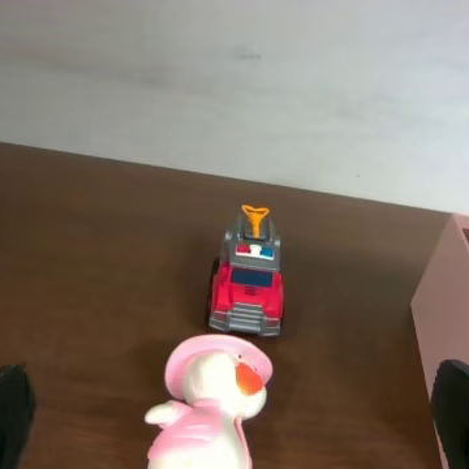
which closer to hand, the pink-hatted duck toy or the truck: The pink-hatted duck toy.
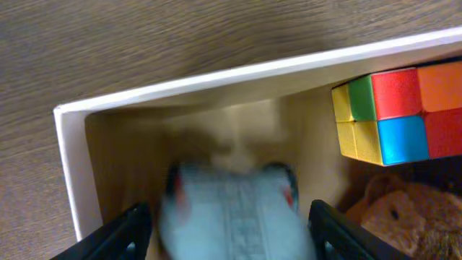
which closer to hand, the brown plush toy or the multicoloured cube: The brown plush toy.
